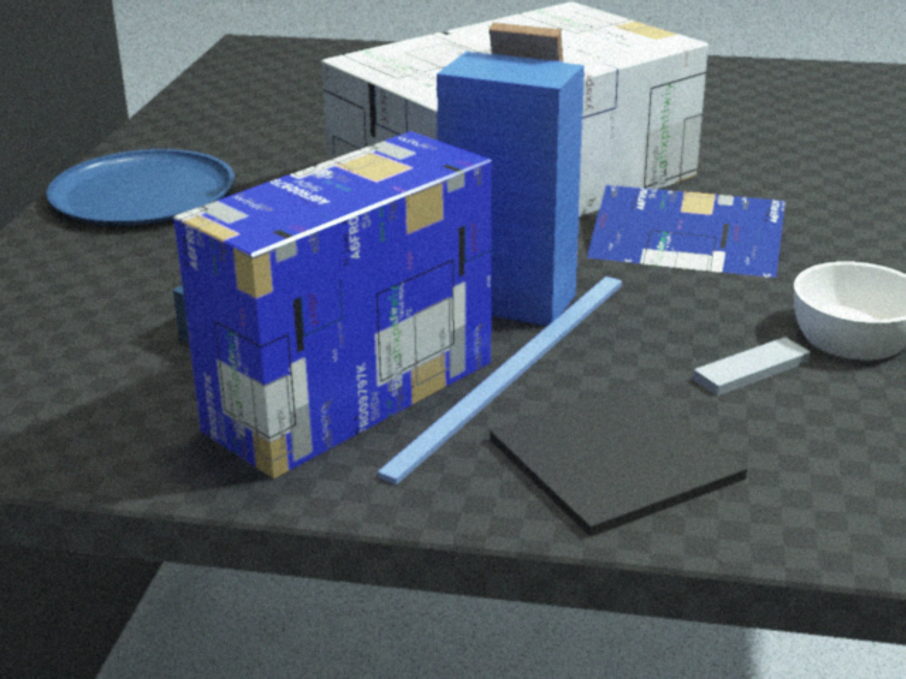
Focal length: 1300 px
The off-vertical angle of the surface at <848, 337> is 11 deg.
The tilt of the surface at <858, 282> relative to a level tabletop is 80 deg.
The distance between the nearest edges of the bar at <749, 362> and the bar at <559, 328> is 3 inches.
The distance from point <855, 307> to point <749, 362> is 4 inches.
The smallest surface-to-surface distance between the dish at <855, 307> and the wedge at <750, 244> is 2 inches.
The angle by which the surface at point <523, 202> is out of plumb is 0 deg.
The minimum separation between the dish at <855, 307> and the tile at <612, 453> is 5 inches.
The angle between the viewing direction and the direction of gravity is 60 deg.
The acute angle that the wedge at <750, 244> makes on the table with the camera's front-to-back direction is 75 deg.
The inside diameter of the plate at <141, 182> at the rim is 5 inches.
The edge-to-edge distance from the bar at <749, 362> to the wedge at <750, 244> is 4 inches.
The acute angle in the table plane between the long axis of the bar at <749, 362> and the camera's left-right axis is 31 deg.
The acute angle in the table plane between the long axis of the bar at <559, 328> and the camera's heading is 33 deg.
